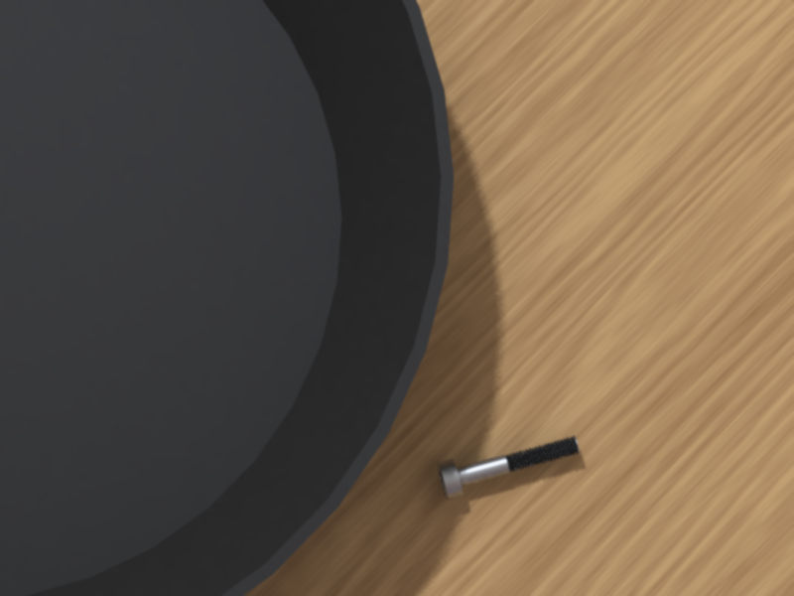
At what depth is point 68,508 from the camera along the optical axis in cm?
73.5

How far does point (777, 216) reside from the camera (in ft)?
2.471

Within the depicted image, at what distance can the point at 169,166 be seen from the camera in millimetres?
752

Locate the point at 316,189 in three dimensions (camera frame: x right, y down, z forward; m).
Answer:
(-0.020, -0.027, 0.751)

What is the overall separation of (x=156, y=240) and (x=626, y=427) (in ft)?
0.407

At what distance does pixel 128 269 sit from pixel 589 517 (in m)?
0.128

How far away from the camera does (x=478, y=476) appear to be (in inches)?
28.89

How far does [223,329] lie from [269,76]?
65 millimetres

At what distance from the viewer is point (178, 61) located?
757 millimetres

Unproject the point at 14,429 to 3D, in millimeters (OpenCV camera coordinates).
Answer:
(-93, 32, 739)

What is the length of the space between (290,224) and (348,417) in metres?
0.061

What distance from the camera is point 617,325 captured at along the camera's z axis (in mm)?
748

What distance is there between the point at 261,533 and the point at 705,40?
6.73 inches

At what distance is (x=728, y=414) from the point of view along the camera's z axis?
29.27 inches

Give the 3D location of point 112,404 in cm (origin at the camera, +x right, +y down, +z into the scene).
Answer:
(-6.9, 2.6, 74.0)

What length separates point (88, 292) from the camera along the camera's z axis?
0.746 metres

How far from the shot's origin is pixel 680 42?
0.762 meters

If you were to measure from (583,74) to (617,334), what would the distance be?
0.218ft
